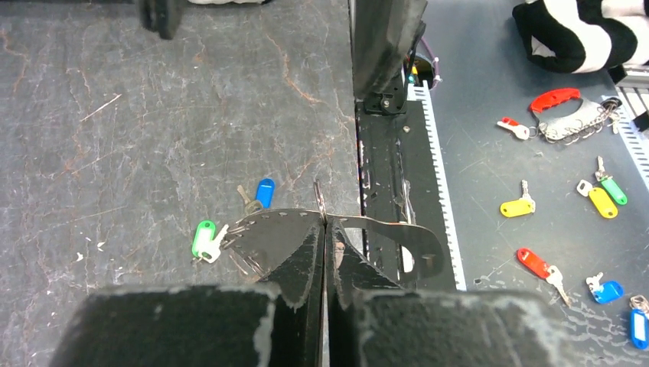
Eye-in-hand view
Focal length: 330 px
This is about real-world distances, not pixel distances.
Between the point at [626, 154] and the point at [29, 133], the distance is 92.8 cm.
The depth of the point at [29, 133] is 46.5 cm.
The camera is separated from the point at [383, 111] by 53.7 cm.
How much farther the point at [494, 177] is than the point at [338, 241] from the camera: 38.9 cm.
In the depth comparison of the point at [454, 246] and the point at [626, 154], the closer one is the point at [454, 246].
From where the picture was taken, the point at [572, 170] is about 52.4 cm away.
